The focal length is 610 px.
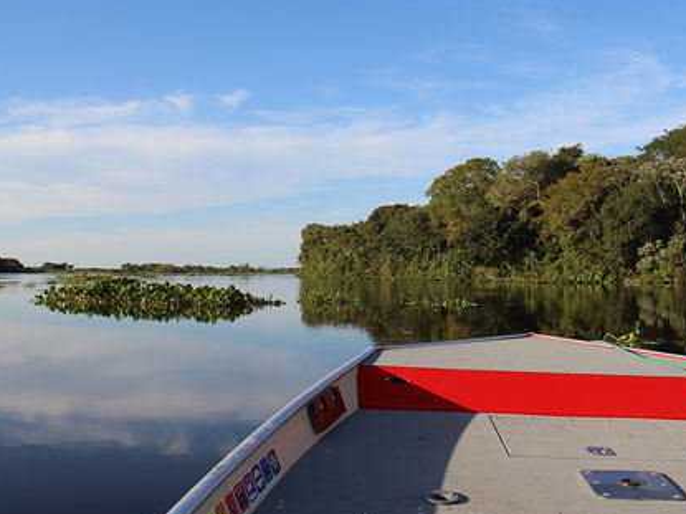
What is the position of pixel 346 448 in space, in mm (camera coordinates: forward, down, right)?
(3105, 968, 13)

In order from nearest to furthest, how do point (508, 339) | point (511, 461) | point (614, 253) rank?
point (511, 461), point (508, 339), point (614, 253)

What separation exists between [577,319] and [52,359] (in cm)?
1175

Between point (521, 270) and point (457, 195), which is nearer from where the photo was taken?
point (521, 270)

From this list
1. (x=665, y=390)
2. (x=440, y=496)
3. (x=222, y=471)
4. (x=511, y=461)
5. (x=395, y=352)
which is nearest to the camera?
(x=222, y=471)

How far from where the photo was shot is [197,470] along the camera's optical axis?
14.2 feet

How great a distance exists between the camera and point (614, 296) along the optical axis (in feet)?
75.6

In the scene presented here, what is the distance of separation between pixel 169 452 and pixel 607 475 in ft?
10.6

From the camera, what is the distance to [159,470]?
4296 mm

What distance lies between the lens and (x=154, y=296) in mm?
18850

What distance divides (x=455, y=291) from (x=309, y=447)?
80.1 feet

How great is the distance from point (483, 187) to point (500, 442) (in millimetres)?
44401

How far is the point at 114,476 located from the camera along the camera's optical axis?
413 centimetres

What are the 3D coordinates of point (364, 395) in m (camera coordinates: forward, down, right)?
(3.96, 0.89, 0.13)

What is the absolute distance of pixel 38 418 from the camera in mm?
5602

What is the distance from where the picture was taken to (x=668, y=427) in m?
3.56

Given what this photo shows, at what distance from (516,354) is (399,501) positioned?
2.51 m

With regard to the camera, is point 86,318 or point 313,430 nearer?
point 313,430

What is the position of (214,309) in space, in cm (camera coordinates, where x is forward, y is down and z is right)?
(1795, 157, -384)

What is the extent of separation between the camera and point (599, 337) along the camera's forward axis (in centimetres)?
1185

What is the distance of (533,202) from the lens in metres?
39.2

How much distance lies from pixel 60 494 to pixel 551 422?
3.05 meters

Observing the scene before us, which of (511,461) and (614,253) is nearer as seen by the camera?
(511,461)
